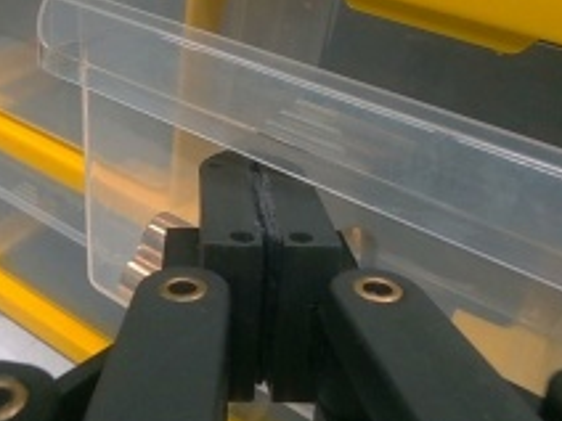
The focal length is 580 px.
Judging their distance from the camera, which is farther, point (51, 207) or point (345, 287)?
point (51, 207)

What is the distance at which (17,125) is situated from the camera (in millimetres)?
209

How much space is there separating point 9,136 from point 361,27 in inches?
5.58

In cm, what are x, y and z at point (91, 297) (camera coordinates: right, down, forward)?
(-8.4, 3.9, 24.7)

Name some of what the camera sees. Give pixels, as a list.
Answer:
- clear drawer (383, 186)

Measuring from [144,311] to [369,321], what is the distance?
27 mm

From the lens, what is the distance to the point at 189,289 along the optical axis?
76mm

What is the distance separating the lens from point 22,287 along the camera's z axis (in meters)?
0.27

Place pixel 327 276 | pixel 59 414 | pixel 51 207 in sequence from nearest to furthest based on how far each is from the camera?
pixel 59 414 < pixel 327 276 < pixel 51 207

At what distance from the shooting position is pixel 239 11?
152 millimetres

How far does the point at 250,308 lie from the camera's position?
0.09 metres

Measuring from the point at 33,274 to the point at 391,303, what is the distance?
0.23 meters

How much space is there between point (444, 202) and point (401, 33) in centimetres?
6.2

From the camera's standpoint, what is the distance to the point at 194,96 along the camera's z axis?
0.10 m

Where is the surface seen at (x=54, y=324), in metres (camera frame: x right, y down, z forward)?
(-0.106, 0.053, 0.258)

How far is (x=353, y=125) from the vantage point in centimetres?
8.9

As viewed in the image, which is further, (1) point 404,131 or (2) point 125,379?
(1) point 404,131

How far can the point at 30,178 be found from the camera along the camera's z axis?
0.21 meters
